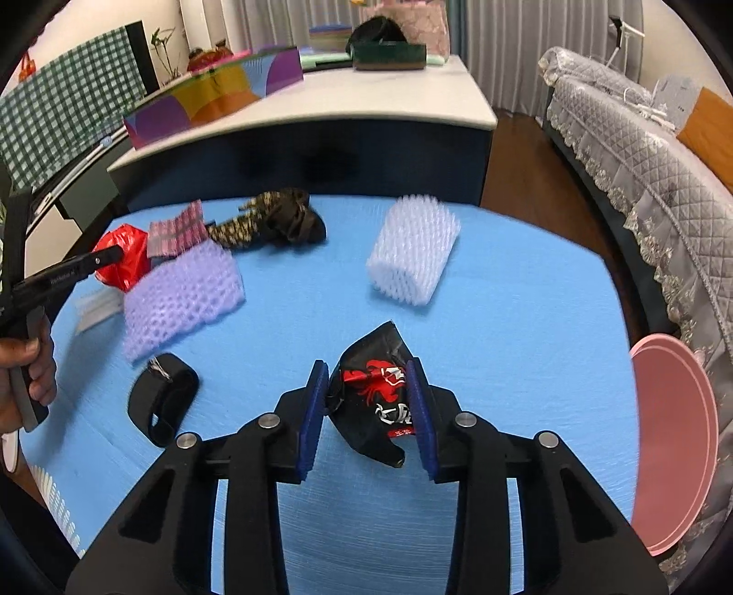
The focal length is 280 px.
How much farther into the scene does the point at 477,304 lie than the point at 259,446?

approx. 12.7 centimeters

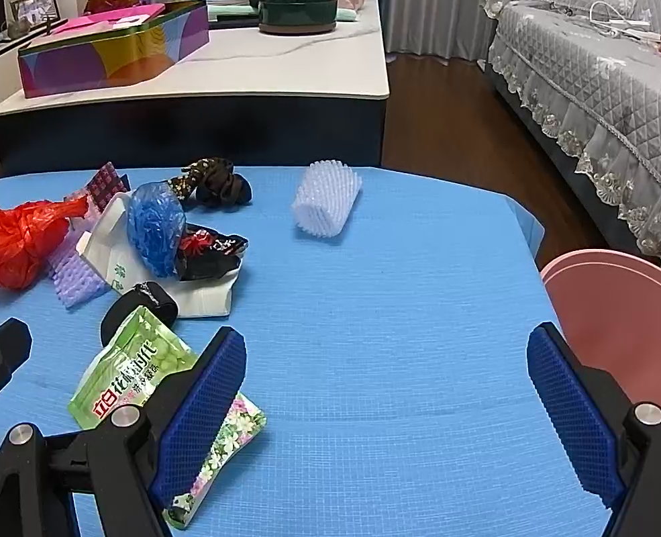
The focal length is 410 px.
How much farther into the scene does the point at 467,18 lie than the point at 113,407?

approx. 158.2 centimeters

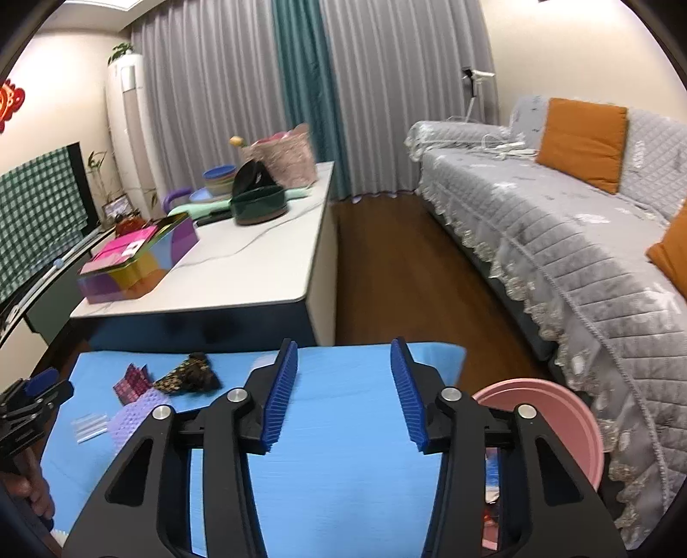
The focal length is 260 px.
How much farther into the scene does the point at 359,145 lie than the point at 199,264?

approx. 141.5 centimeters

